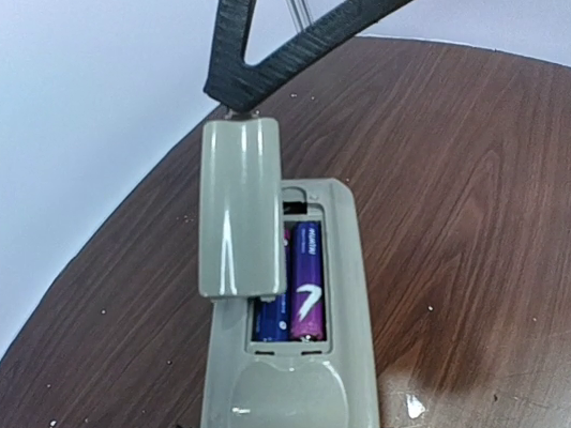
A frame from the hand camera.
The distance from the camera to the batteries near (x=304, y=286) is 10.6 centimeters.
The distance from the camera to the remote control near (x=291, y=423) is 8.2 centimeters.
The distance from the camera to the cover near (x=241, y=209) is 9.7 centimeters.
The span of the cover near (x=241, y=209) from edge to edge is 2.3 centimeters.
